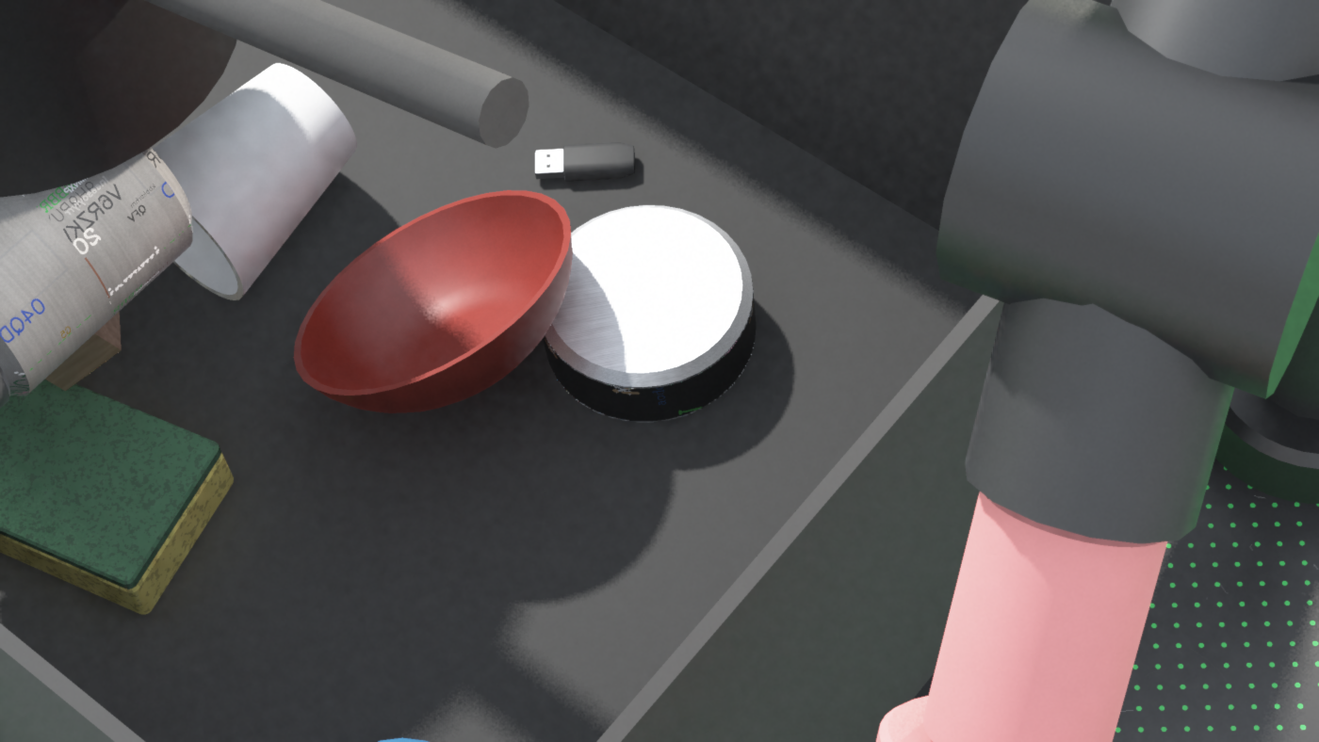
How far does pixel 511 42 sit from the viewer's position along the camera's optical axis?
1077 millimetres

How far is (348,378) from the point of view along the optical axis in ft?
3.152

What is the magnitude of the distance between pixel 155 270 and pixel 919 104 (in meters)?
0.295

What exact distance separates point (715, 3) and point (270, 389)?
9.34 inches

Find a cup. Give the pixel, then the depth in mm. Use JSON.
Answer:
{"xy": [254, 173], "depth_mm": 977}

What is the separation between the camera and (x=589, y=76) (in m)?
1.064

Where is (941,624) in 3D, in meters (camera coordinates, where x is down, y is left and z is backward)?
(0.091, -0.101, -0.882)

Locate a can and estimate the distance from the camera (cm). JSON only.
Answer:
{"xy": [652, 314], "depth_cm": 95.6}

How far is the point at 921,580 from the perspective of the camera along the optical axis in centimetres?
82.9

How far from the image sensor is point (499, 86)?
0.726 metres

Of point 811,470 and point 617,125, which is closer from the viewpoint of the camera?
point 811,470

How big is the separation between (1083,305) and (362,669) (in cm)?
48.1

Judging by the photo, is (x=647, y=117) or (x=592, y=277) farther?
(x=647, y=117)

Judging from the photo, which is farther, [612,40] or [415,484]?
[612,40]

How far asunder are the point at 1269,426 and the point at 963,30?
0.186 metres

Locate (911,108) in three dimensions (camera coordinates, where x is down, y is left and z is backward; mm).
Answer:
(-101, -97, -954)

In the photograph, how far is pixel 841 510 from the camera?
71.8cm

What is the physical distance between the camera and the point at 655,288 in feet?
3.159

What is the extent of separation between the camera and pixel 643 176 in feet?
3.394
